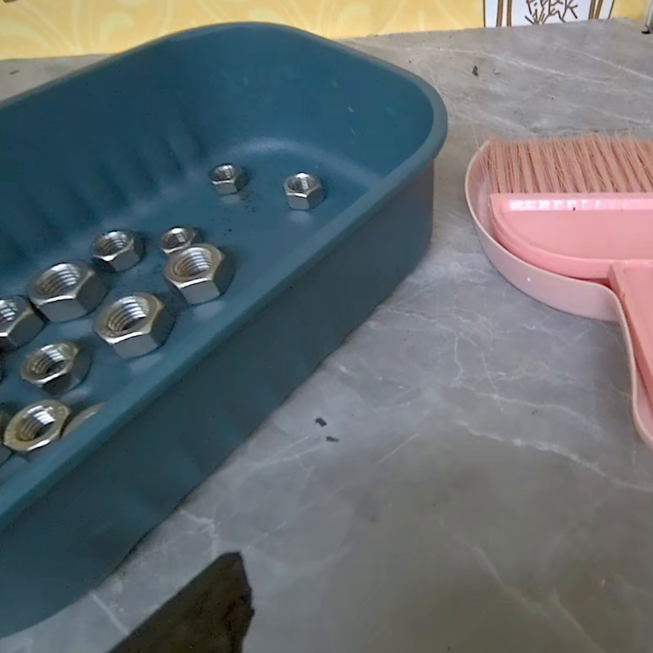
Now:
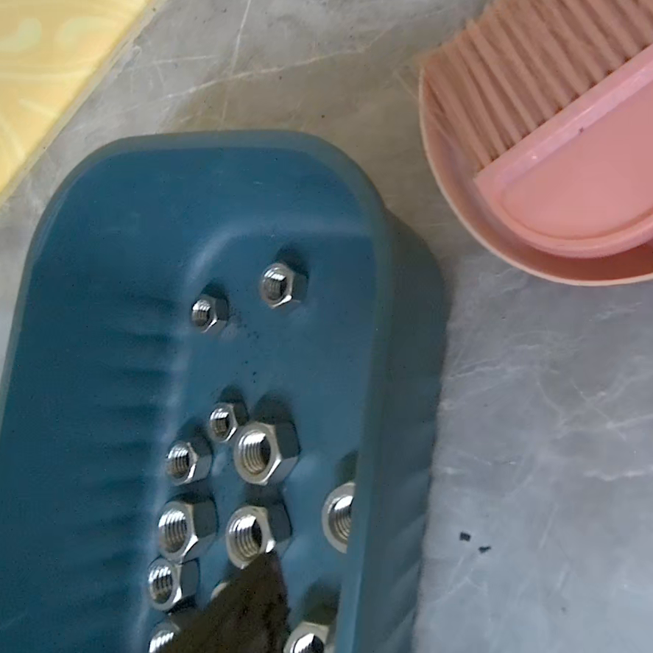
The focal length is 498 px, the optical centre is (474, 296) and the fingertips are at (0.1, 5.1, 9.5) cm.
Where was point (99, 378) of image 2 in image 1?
[120, 140]
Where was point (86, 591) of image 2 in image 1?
out of view
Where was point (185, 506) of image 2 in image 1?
[87, 272]
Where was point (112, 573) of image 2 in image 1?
out of view
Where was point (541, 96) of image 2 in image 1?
[557, 182]
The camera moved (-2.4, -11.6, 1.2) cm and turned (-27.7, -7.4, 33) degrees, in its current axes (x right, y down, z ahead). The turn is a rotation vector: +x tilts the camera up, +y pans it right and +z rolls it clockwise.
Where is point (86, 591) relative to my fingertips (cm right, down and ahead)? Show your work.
Same point in image 1: out of view, so can't triangulate
Depth ≈ 21.7 cm
Right of the camera ≈ -17.0 cm
Down from the camera ≈ 12.0 cm
Offset = (right, down, depth) − fingertips = (-17.0, 12.0, 21.7) − (0.1, 5.1, 9.5) = (-17.1, 6.9, 12.2) cm
Would closing now pinch that exact spot? no
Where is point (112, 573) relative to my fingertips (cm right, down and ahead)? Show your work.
Same point in image 1: out of view, so can't triangulate
Depth ≈ 22.8 cm
Right of the camera ≈ -16.7 cm
Down from the camera ≈ 11.9 cm
Offset = (right, down, depth) − fingertips = (-16.7, 11.9, 22.8) − (0.1, 5.1, 9.5) = (-16.8, 6.8, 13.3) cm
Would closing now pinch that exact spot? no
